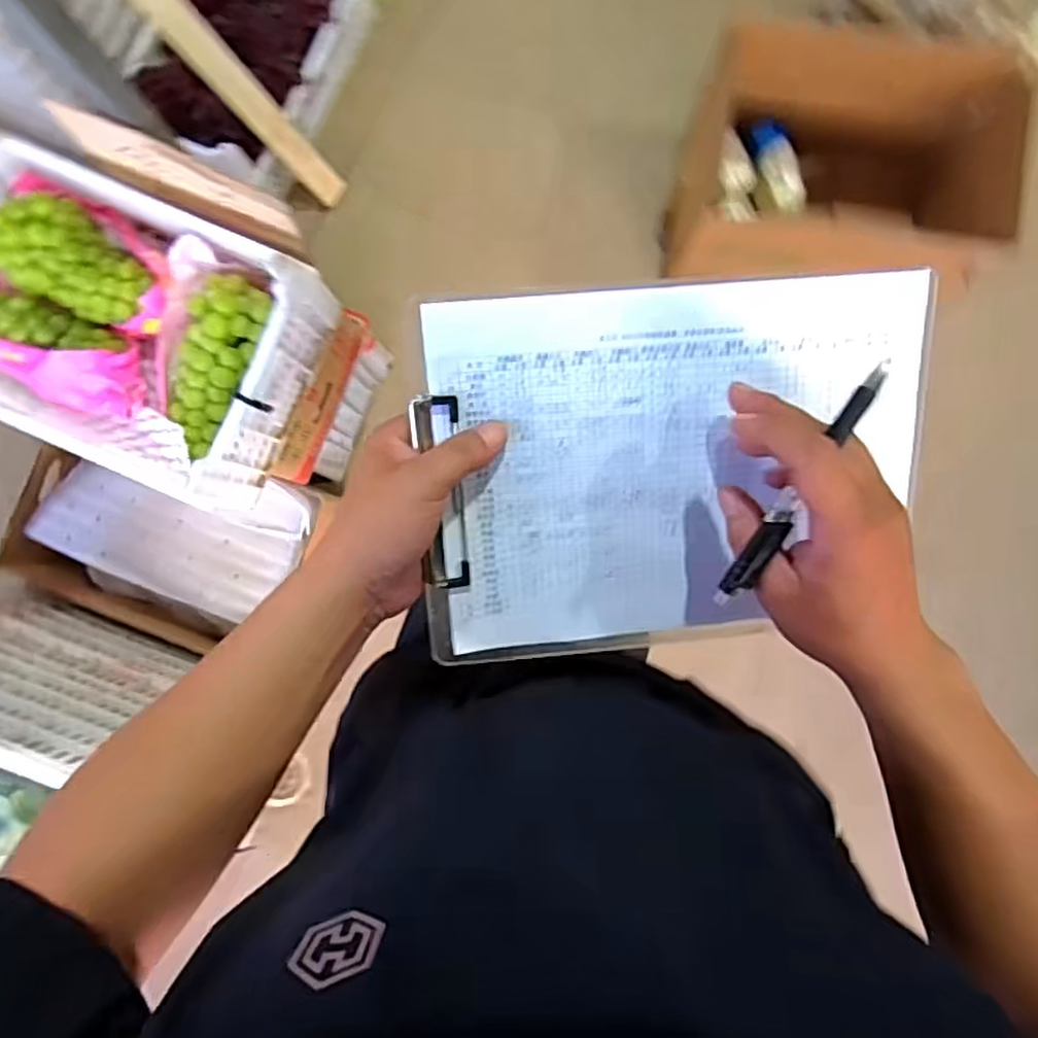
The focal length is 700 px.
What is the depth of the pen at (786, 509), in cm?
36.3
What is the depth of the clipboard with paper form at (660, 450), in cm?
42.4
